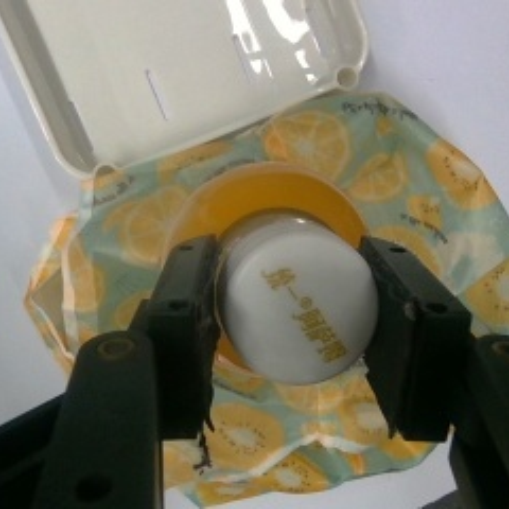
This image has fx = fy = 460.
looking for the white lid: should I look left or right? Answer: Left
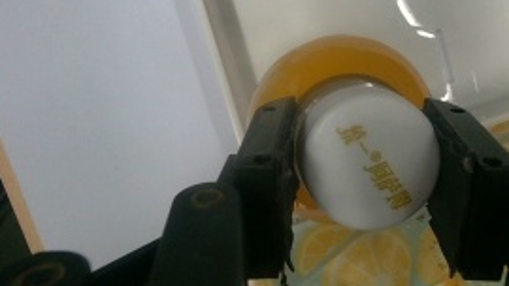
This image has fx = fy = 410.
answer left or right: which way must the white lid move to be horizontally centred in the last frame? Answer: Left
